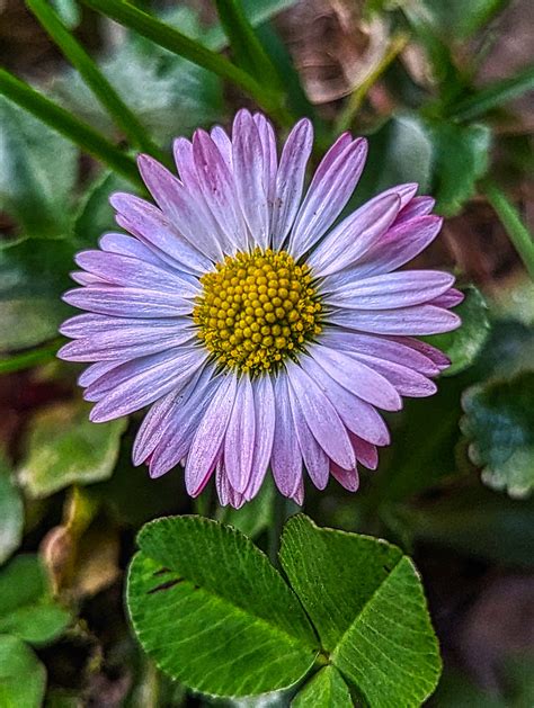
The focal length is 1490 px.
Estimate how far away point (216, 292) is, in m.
0.09
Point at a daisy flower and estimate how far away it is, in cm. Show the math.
Pixel: (259, 313)
Endpoints: (97, 421), (428, 198)
Size in the image = √((428 - 97)² + (421 - 198)²) = 399 px
True size ≈ 2.4 cm
Distance from the camera = focal length · true size / size in the image = 1490 · 2.4 / 399 = 9.0 cm
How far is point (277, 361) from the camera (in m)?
0.09
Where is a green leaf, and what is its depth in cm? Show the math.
Pixel: (215, 609)
Endpoints: (139, 537), (292, 683)
Size in the image = √((292 - 139)² + (683 - 537)²) = 211 px
True size ≈ 1.2 cm
Distance from the camera = focal length · true size / size in the image = 1490 · 1.2 / 211 = 8.5 cm
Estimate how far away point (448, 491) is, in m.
0.12
